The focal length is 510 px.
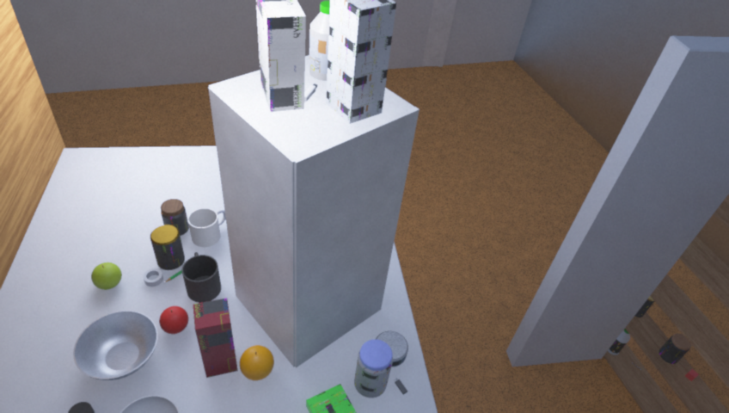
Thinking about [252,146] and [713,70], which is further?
[713,70]

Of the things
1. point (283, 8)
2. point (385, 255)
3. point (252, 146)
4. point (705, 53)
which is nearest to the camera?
point (283, 8)

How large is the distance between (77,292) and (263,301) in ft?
1.707

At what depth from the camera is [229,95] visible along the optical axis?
0.925 metres

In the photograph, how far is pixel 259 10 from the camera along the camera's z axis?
0.842 meters

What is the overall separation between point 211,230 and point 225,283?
0.162m

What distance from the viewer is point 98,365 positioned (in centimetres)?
118.0

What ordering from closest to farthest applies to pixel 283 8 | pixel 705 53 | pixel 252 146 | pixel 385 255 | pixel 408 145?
1. pixel 283 8
2. pixel 252 146
3. pixel 408 145
4. pixel 385 255
5. pixel 705 53

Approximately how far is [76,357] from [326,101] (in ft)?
2.635

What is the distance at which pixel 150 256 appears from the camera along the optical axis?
143.5 cm

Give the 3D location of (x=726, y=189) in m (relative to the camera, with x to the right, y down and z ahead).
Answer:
(1.203, -0.056, 1.701)

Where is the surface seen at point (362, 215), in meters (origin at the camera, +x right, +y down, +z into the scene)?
(-0.004, 0.018, 1.030)

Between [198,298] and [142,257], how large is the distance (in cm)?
23.5

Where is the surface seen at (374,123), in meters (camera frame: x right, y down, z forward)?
(0.017, -0.146, 0.903)

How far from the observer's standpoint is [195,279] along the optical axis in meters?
1.388

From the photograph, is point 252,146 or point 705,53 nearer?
point 252,146

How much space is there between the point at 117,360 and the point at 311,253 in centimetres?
58.7

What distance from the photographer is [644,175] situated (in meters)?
1.593

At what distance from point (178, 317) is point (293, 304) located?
1.166ft

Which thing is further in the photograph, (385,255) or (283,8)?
(385,255)

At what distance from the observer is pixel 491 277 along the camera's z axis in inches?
108.06

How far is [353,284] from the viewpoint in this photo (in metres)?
1.181

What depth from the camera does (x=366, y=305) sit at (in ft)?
4.263
